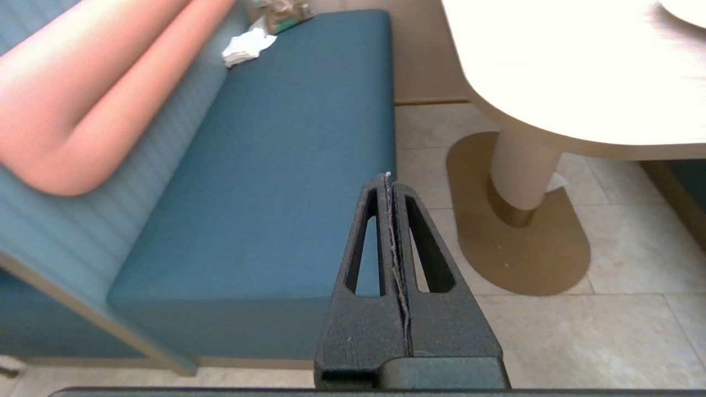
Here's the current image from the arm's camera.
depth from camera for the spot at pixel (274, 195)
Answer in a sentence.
The spot at pixel (274, 195) lies at roughly 691 millimetres from the camera.
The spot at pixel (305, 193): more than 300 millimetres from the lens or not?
Yes.
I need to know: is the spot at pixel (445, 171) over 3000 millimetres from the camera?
No.
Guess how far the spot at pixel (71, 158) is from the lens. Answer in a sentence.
From the viewpoint of this photo, the spot at pixel (71, 158) is 497 millimetres away.
